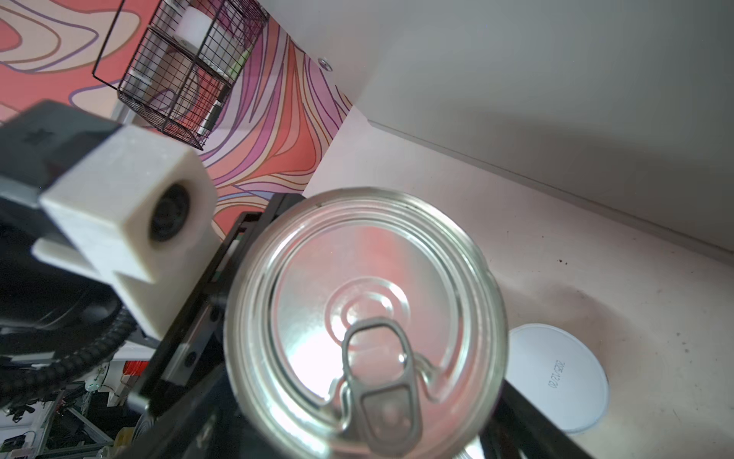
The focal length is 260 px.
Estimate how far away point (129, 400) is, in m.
0.10
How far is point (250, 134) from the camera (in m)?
0.62
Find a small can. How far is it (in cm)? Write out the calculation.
Position in the image: (365, 324)
Opposite edges: (225, 323), (505, 322)
Span in pixels = √((505 − 225)² + (323 − 322)²) = 280 px
Physical span ≈ 8.2 cm
Distance = focal length × physical span ÷ span in pixels = 260 × 8.2 ÷ 280 = 7.6 cm
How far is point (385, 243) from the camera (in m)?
0.09
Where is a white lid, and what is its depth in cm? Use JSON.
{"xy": [556, 373], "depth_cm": 20.5}
